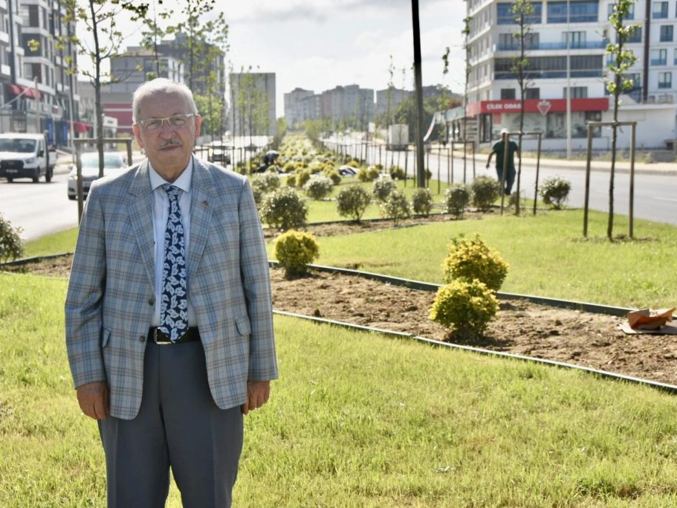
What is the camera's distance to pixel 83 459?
493 cm

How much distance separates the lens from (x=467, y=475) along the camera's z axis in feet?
15.1

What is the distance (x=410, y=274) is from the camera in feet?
38.2

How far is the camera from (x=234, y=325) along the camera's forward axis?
326cm

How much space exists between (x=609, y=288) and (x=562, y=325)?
1.97 m

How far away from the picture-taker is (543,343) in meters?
7.82

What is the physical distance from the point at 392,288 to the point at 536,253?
339cm

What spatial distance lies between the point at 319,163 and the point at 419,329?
128 ft

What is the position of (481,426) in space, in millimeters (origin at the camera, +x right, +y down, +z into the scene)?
(816, 986, 5356)

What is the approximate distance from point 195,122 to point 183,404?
0.99 m

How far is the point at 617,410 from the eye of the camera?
561 cm

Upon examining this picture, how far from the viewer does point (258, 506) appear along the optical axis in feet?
14.1

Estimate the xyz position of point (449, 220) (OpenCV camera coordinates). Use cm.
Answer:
(231, -69, 1941)

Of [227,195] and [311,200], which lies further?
[311,200]

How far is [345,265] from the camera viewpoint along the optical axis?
12.7 metres

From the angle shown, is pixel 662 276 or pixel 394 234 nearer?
pixel 662 276

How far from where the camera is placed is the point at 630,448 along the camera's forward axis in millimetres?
4948

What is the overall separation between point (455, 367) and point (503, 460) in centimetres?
192

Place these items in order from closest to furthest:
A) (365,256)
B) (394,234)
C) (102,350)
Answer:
(102,350)
(365,256)
(394,234)

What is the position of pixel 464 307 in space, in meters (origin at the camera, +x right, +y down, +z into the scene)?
(1.06, 0.45, 7.89)

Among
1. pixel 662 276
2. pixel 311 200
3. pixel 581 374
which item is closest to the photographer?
pixel 581 374

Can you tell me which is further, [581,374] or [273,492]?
[581,374]

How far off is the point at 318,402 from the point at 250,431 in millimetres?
636
